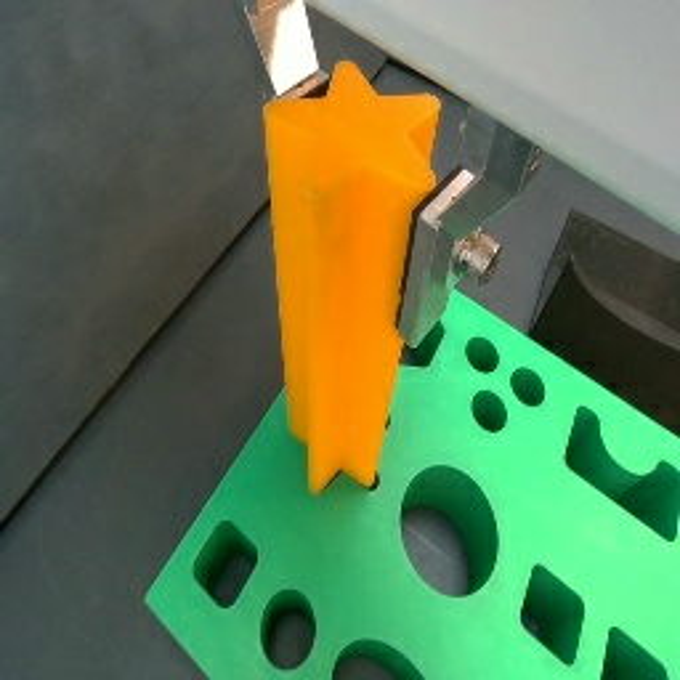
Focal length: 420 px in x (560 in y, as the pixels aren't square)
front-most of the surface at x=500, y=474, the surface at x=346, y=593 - the surface at x=346, y=593
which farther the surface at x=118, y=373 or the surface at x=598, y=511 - the surface at x=118, y=373
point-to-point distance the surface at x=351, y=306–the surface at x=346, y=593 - 4.6 inches
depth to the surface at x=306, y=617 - 9.5 inches
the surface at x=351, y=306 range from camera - 5.8 inches
